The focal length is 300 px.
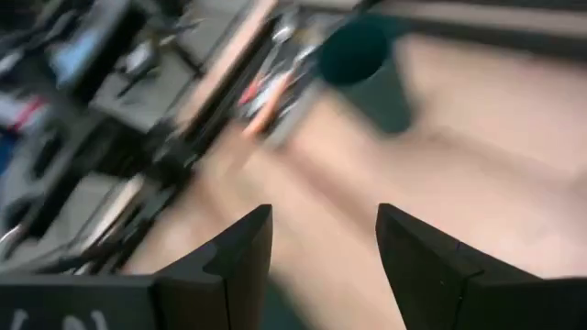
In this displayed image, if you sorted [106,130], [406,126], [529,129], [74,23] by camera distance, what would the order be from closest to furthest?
[529,129] → [406,126] → [106,130] → [74,23]

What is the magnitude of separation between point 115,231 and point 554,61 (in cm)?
66.0

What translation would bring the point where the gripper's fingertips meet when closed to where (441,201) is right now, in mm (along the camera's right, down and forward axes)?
(120, 12, 158)

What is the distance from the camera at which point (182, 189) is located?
51.1 cm

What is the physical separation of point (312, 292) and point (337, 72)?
8.73 inches

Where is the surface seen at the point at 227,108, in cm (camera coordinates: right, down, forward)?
(-11.9, -10.1, 51.1)

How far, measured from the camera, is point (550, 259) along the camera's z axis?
21.0 cm

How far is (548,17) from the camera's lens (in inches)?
10.68

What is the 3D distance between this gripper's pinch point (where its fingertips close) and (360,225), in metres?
0.204

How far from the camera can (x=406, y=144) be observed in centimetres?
30.9

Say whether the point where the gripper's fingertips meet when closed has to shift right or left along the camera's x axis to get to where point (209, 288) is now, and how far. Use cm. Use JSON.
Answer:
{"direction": "left", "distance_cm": 2.6}

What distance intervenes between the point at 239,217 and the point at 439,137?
266mm

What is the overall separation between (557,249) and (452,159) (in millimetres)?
102

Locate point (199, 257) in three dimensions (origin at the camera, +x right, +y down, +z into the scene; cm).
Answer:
(-2.2, 2.0, 6.7)

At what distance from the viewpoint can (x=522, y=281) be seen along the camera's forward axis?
0.177 ft

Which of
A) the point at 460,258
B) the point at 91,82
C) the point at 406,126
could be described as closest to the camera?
the point at 460,258

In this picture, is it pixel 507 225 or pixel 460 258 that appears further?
pixel 507 225

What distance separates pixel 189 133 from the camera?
544mm

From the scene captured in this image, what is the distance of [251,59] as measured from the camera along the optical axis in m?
0.529

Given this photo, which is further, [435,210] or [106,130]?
[106,130]

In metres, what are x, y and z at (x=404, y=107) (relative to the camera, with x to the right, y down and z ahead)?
(0.102, -0.057, 0.282)

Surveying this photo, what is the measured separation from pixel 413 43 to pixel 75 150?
0.469 m

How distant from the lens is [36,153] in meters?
0.808

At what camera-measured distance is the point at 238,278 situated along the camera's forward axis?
0.066 metres

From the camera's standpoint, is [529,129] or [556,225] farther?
[529,129]

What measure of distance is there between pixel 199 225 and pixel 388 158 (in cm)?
29.5

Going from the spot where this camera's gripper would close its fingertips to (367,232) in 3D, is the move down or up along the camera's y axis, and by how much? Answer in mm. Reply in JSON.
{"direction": "down", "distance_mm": 46}
